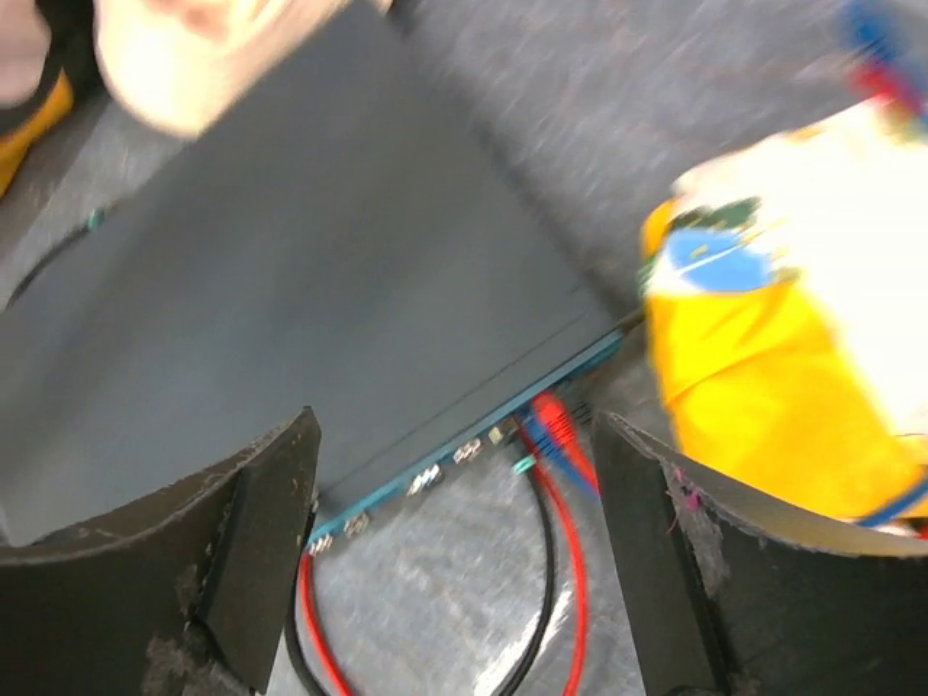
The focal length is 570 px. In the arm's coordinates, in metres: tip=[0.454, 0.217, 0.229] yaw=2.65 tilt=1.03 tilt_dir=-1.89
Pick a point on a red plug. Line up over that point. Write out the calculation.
Red plug: at (548, 409)
Where the gripper would land: (544, 427)
Error right in the picture ≈ 0.003 m
Error up in the picture ≈ 0.009 m
Picture right, in the arm's axes = (cos(yaw), sin(yaw)) = (cos(2.65), sin(2.65)) = (-0.882, 0.472)
Picture up, in the arm's axes = (-sin(yaw), cos(yaw)) = (-0.472, -0.882)
Move = error right * picture right + error up * picture up = 0.003 * (-0.882, 0.472) + 0.009 * (-0.472, -0.882) = (-0.007, -0.007) m
Goal = tip + move = (0.454, 0.217) + (-0.007, -0.007) = (0.447, 0.210) m
Distance to move = sqrt((-0.007)^2 + (-0.007)^2) = 0.010 m
Lined up already (within 0.02 m)? 0.010 < 0.02, so yes
